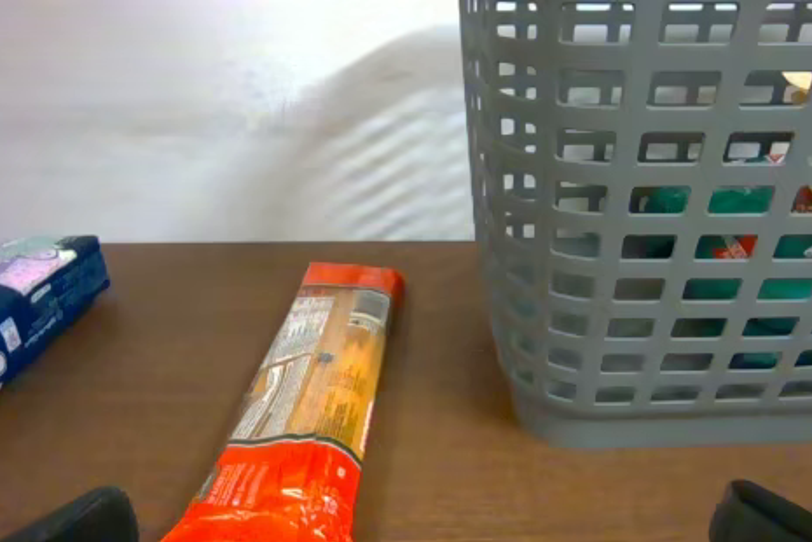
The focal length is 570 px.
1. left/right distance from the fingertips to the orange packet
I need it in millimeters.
Left 78 millimetres.
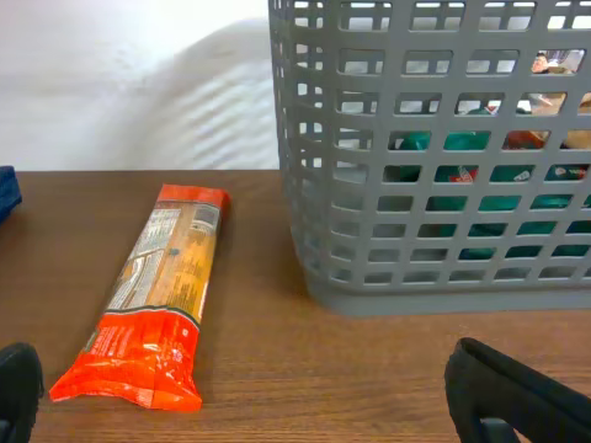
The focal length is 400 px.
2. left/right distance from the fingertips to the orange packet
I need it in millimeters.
Left 78 millimetres.
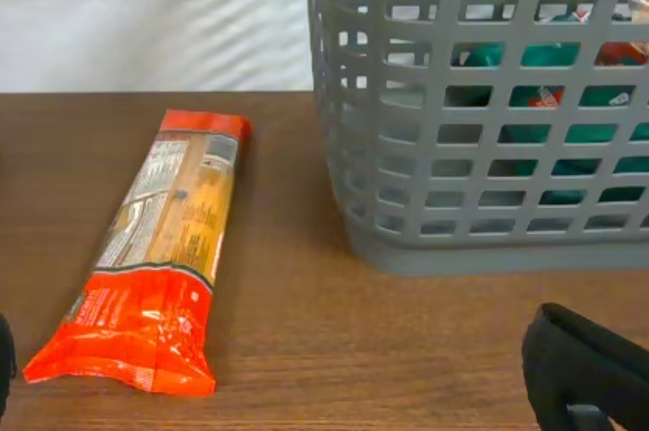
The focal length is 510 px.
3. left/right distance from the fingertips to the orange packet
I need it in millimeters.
Left 77 millimetres.
